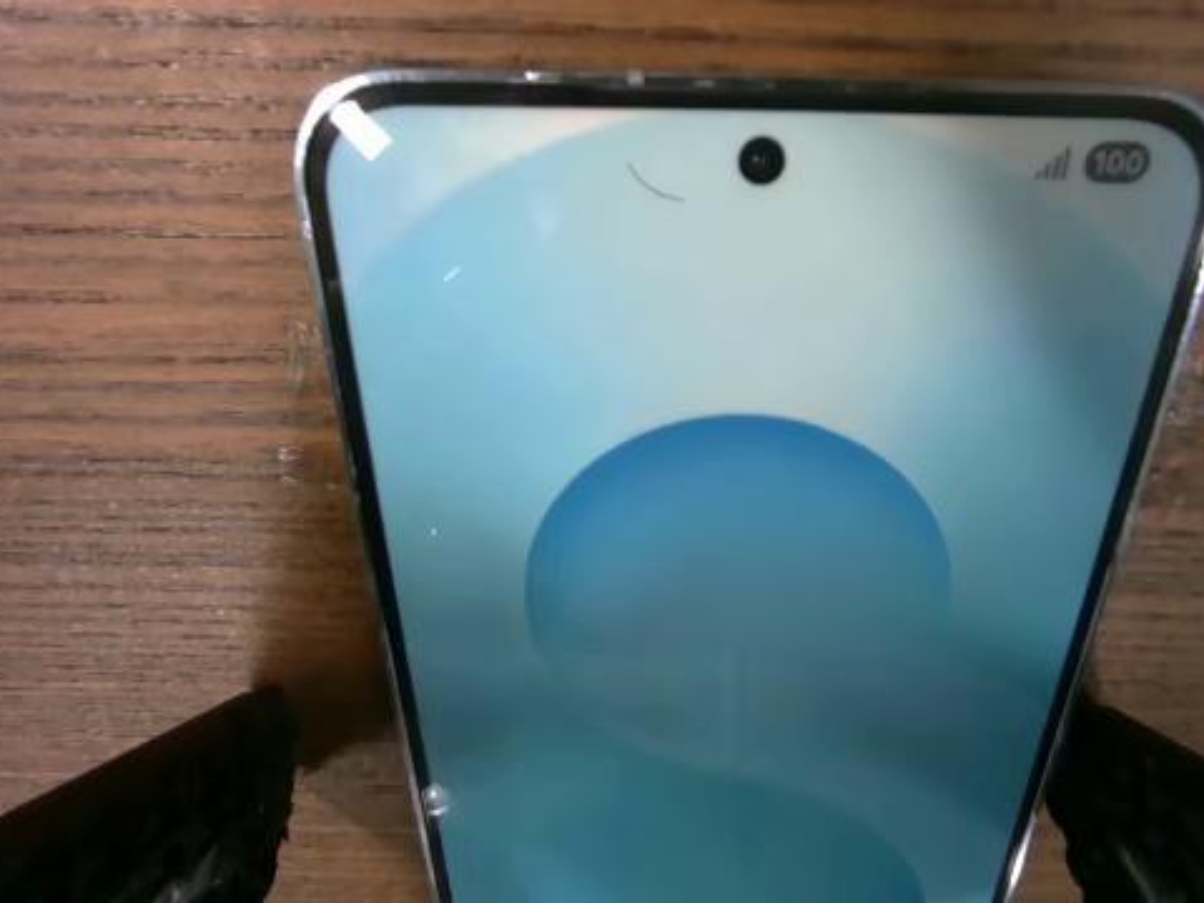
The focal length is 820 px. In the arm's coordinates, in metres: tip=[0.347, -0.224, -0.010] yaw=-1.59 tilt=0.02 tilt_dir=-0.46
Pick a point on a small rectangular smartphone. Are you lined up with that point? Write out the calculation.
Small rectangular smartphone: at (761, 324)
Going straight down, the gripper lands at: (678, 741)
Error right in the picture ≈ 0.007 m
Error up in the picture ≈ 0.052 m
Picture right, in the arm's axes = (cos(yaw), sin(yaw)) = (cos(-1.59), sin(-1.59)) = (-0.019, -1.000)
Picture up, in the arm's axes = (-sin(yaw), cos(yaw)) = (1.000, -0.019)
Move = error right × picture right + error up × picture up = 0.007 × (-0.019, -1.000) + 0.052 × (1.000, -0.019) = (0.052, -0.008) m
Target = tip + move = (0.347, -0.224) + (0.052, -0.008) = (0.399, -0.232) m
Distance to move = √(0.052² + (-0.008)²) = 0.053 m
Lined up (within 0.02 m)? 0.053 ≥ 0.02, so no
